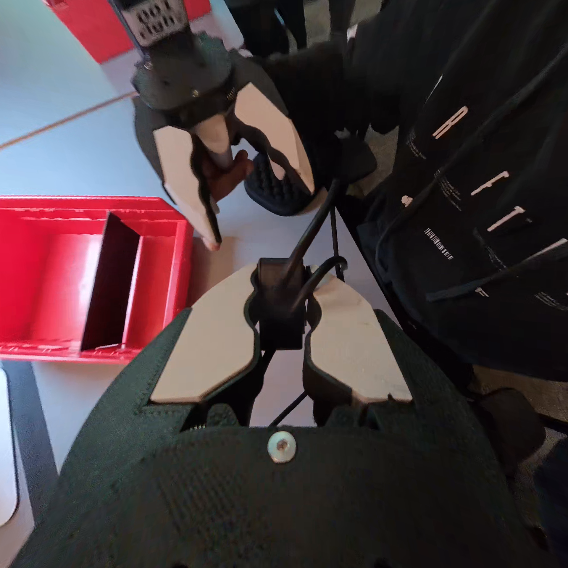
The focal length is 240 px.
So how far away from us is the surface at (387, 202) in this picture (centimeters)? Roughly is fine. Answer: It's roughly 35 centimeters from the lens.
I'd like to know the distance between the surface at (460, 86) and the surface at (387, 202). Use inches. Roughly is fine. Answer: Roughly 5 inches in a straight line.
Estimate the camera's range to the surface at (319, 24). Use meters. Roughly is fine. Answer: It's about 1.37 meters away.
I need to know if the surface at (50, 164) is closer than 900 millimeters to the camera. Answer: Yes.
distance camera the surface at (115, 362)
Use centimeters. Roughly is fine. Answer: Approximately 28 centimeters.
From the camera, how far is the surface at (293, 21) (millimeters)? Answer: Looks like 800 millimeters.
